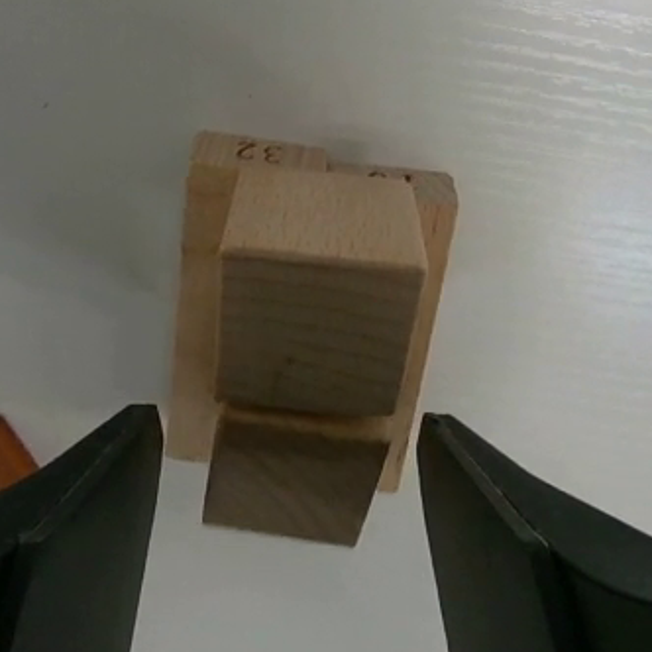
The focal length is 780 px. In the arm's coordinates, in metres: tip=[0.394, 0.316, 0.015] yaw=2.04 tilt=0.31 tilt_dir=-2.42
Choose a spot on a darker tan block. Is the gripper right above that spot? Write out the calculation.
Darker tan block: pixel (293, 486)
Spot straight below the gripper: (282, 424)
Offset right in the image ≈ 0.004 m
Offset up in the image ≈ 0.005 m, ignoring height (the point only appears below the landing spot because of the viewpoint)
Image right, in the arm's axes = (cos(yaw), sin(yaw)) = (cos(2.04), sin(2.04)) = (-0.452, 0.892)
Image up, in the arm's axes = (-sin(yaw), cos(yaw)) = (-0.892, -0.452)
Move = offset right · image right + offset up · image up = 0.004 · (-0.452, 0.892) + 0.005 · (-0.892, -0.452) = (-0.006, 0.001) m
Goal = tip + move = (0.394, 0.316) + (-0.006, 0.001) = (0.388, 0.317) m
Distance to move = √((-0.006)² + 0.001²) = 0.006 m
Lined up (within 0.02 m)? 0.006 < 0.02, so yes
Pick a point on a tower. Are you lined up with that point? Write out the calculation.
Tower: pixel (317, 293)
Spot straight below the gripper: (282, 424)
Offset right in the image ≈ 0.007 m
Offset up in the image ≈ 0.040 m
Image right, in the arm's axes = (cos(yaw), sin(yaw)) = (cos(2.04), sin(2.04)) = (-0.452, 0.892)
Image up, in the arm's axes = (-sin(yaw), cos(yaw)) = (-0.892, -0.452)
Move = offset right · image right + offset up · image up = 0.007 · (-0.452, 0.892) + 0.040 · (-0.892, -0.452) = (-0.039, -0.012) m
Goal = tip + move = (0.394, 0.316) + (-0.039, -0.012) = (0.355, 0.304) m
Distance to move = √((-0.039)² + (-0.012)²) = 0.041 m
Lined up (within 0.02 m)? 0.041 ≥ 0.02, so no
